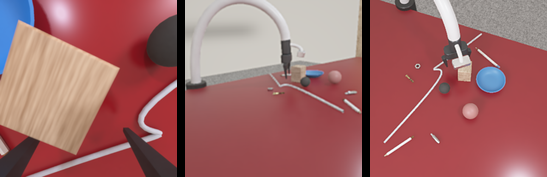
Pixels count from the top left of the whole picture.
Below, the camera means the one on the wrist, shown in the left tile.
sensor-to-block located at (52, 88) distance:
4.5 centimetres
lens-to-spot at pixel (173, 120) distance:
12.3 centimetres
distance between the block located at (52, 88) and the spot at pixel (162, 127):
14.7 centimetres
